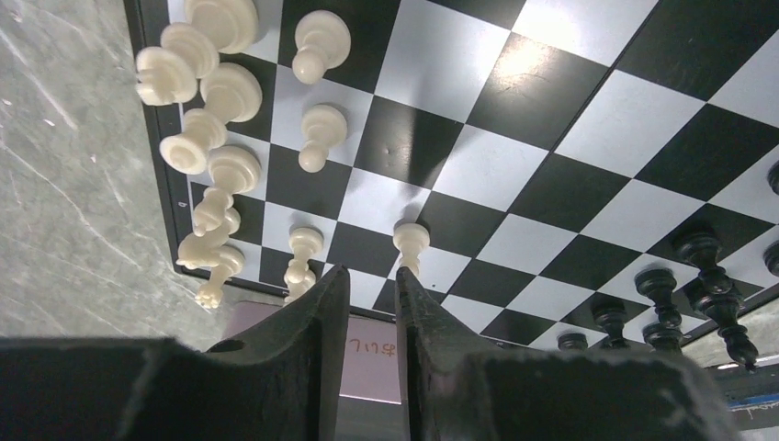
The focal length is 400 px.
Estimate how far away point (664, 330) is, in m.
0.203
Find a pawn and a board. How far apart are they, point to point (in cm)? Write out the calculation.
Pawn: at (322, 126), depth ≈ 13.0 cm
Board: at (563, 123), depth ≈ 12.9 cm
Offset in the image plane ≈ 7.8 cm
Depth offset = 13.0 - 12.9 = 0.1 cm
Straight-line distance = √(offset in the image plane² + depth offset²) = √(7.8² + 0.1²) = 7.8 cm
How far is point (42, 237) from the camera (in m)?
0.233
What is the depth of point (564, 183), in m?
0.146
